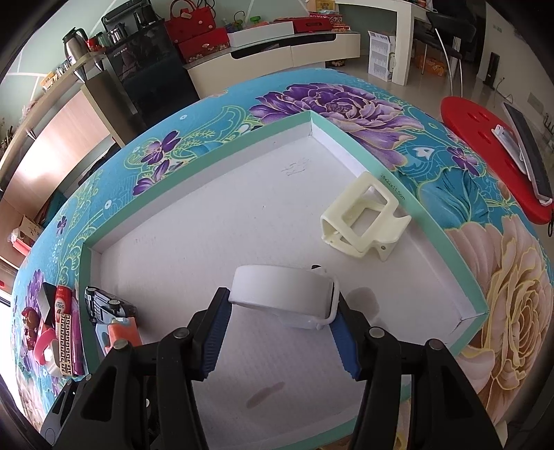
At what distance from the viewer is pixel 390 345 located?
0.217 feet

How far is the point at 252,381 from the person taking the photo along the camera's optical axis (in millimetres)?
114

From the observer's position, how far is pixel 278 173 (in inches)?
7.36

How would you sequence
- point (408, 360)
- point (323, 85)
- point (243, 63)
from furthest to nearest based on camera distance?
point (243, 63) → point (323, 85) → point (408, 360)

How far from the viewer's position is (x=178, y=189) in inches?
7.42

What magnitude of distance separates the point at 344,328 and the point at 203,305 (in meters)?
0.103

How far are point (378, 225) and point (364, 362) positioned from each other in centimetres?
8.5

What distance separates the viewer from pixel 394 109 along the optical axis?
21.1 centimetres

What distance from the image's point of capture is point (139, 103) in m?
0.784

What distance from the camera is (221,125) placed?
0.796 feet

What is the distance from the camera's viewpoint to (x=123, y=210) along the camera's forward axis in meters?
0.173

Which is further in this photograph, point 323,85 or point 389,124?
point 323,85

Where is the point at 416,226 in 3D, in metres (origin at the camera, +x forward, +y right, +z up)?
(0.128, 0.100, 0.009)

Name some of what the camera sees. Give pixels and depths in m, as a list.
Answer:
- cream plastic clip (364,222): 0.150 m
- white round tape dispenser (282,294): 0.086 m

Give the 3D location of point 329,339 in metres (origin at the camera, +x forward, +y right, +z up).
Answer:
(0.119, 0.033, -0.063)

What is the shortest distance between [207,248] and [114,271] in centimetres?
11.8

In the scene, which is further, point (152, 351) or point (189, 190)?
point (189, 190)

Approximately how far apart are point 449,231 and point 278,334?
153 millimetres
